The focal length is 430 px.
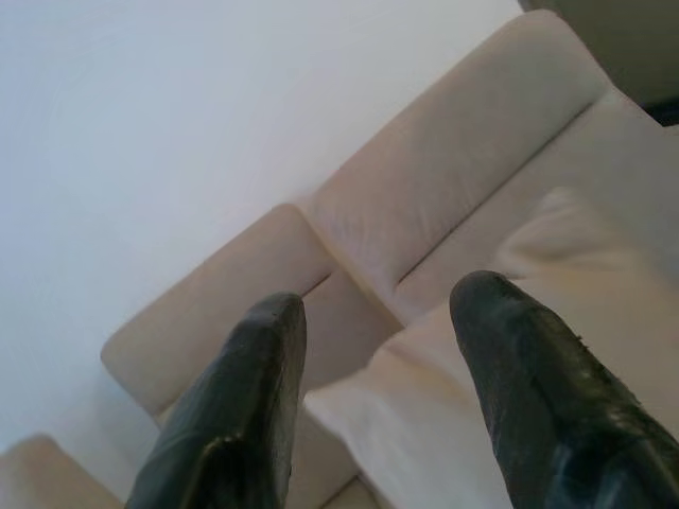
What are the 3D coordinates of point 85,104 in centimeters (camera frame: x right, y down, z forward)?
(-50.8, -29.8, 85.2)

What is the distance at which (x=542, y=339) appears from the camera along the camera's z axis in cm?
7.0

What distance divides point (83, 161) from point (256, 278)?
414 mm

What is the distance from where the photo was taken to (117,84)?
860 mm

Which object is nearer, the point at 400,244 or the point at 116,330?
the point at 400,244

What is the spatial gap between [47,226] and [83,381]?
0.329 meters

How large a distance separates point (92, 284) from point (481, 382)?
0.974m

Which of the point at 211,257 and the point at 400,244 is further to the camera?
the point at 211,257

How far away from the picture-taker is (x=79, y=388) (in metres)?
0.910

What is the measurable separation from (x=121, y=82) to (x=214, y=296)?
0.466 m

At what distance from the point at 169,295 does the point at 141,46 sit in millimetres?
503

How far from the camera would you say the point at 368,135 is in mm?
1000

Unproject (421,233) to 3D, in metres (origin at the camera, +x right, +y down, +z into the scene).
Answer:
(0.135, -0.036, 0.747)

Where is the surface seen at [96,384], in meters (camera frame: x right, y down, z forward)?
(-0.523, 0.274, 0.918)

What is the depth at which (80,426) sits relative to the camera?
0.918m

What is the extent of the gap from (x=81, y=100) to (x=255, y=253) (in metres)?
0.454

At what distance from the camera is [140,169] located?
886 mm

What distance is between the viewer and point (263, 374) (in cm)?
6.6

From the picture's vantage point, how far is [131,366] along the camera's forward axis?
33.55 inches

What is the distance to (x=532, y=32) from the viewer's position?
89.0 centimetres
